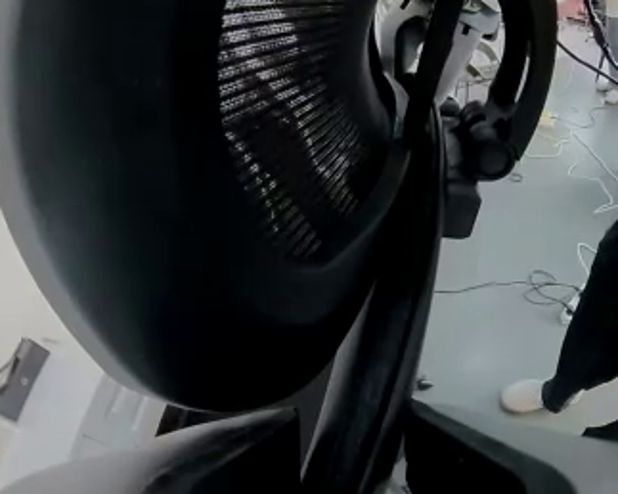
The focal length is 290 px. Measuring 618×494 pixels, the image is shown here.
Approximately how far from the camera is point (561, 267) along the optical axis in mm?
993

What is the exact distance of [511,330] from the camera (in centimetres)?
93.9

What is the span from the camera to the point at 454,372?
94.2 centimetres

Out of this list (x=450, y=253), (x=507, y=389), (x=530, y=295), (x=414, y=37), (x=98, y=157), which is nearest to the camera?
(x=98, y=157)

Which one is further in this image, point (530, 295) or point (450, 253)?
point (450, 253)

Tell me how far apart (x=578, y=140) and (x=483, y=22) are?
216.2 centimetres

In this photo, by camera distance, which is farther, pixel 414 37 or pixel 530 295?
pixel 530 295

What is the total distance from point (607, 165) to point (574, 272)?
957 millimetres

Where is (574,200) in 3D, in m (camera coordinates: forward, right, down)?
(1.177, 1.436, -0.286)

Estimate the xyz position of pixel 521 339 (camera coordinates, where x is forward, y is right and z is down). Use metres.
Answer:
(0.892, 0.811, 0.357)

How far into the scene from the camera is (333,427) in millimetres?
91

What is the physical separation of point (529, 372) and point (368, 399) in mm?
1119

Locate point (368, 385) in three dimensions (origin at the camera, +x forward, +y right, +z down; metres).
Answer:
(0.093, 0.020, 0.049)

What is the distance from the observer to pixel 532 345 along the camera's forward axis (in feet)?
2.808

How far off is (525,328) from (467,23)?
1.128 metres

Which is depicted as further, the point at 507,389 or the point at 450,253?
the point at 450,253

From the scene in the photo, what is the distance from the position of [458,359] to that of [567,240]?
2.701 feet

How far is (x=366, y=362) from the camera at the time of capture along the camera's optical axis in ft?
0.319

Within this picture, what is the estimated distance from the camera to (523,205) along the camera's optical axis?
1324mm

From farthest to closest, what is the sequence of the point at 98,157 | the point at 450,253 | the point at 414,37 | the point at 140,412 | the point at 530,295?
the point at 450,253 → the point at 530,295 → the point at 140,412 → the point at 414,37 → the point at 98,157

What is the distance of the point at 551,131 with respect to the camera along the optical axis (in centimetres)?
161.6

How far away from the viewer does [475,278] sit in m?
1.176

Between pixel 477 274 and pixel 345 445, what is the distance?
1341 mm
